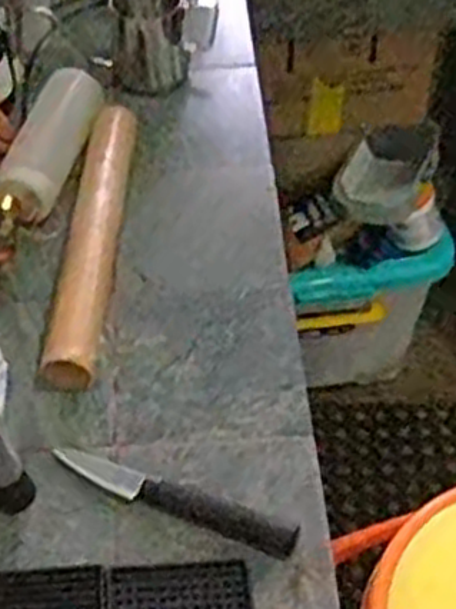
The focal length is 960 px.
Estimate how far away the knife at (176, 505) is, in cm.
70.2
